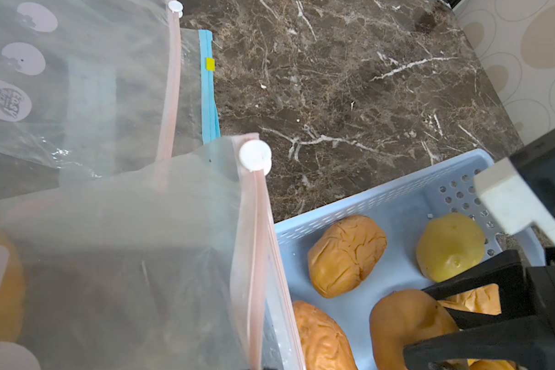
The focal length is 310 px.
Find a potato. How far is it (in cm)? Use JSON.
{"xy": [347, 251], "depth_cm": 27.4}
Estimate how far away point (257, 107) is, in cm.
35.9
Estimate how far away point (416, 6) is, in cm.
60.7
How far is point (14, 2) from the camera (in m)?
0.23
